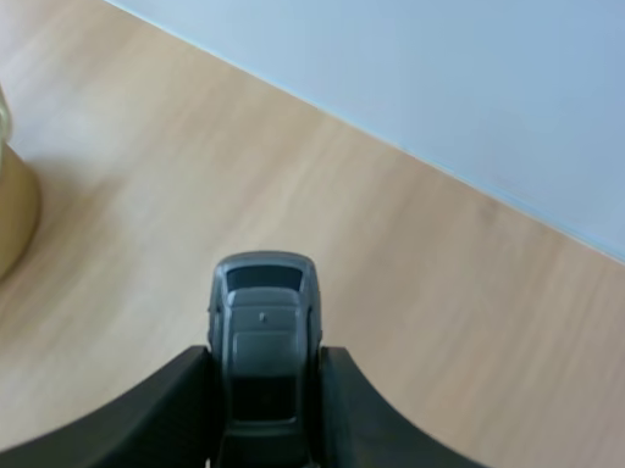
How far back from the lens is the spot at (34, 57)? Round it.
42 cm
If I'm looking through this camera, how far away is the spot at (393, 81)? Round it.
27 cm
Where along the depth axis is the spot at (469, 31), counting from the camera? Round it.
21 cm
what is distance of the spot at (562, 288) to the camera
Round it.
28 cm
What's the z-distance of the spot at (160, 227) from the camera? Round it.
34 cm
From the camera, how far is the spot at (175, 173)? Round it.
35 cm
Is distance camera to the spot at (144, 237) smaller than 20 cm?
nope
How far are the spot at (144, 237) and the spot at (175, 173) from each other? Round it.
5 cm
